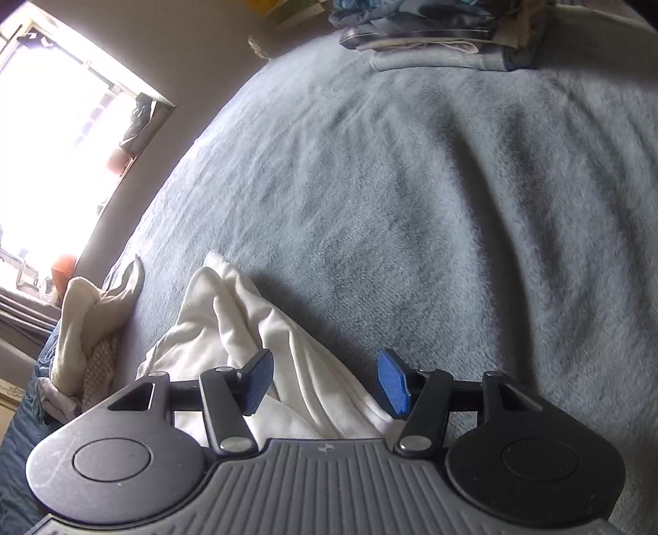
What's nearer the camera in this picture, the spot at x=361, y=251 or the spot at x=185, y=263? spot at x=361, y=251
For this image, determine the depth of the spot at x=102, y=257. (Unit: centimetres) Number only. 141.4
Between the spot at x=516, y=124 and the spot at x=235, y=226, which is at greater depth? spot at x=235, y=226
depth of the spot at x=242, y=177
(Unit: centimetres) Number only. 44.0
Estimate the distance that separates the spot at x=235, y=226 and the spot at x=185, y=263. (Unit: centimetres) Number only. 12.4
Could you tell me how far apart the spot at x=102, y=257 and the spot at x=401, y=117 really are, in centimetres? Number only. 177.3
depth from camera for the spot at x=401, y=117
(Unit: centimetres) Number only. 26.5
